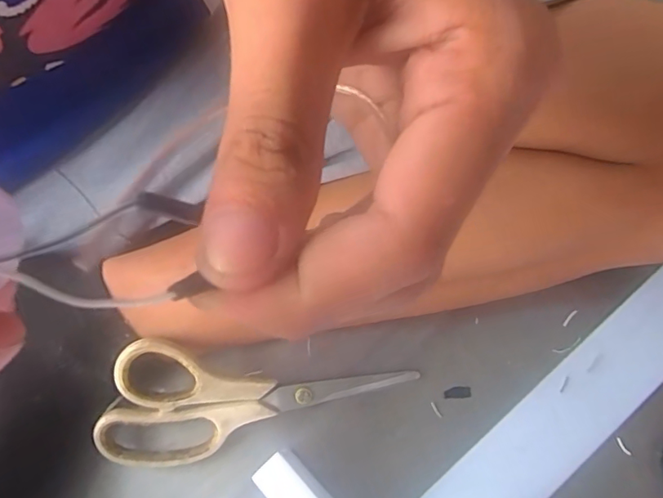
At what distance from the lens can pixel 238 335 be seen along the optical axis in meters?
0.328

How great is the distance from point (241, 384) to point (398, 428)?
10.1 centimetres

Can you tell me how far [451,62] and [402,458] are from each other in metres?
0.282

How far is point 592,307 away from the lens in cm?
33.0

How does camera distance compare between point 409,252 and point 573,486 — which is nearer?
point 409,252

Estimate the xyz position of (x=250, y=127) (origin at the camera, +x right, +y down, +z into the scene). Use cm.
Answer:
(-1.4, -2.1, 9.1)

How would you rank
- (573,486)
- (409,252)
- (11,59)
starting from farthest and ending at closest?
(573,486), (11,59), (409,252)

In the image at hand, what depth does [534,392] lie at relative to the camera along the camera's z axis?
320mm

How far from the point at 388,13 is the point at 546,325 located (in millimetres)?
289

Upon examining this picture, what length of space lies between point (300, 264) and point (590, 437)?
30.0 centimetres

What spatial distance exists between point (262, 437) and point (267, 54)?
29.7cm

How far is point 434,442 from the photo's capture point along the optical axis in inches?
12.59

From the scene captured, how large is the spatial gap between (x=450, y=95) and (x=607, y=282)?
296mm

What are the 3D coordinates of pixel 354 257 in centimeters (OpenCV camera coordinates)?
(0.4, 0.2, 8.9)

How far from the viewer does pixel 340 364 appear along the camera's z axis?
1.102 feet

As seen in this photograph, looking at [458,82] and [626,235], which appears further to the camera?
[626,235]

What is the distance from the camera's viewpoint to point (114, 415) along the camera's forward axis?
312 mm

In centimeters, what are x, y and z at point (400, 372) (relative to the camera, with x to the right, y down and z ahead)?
(4.5, 7.9, 33.0)

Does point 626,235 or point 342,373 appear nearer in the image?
point 626,235

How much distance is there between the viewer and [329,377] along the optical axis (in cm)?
33.2

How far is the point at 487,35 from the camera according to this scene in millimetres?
88

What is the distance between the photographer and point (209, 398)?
31.3 centimetres

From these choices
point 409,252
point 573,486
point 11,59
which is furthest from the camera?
point 573,486
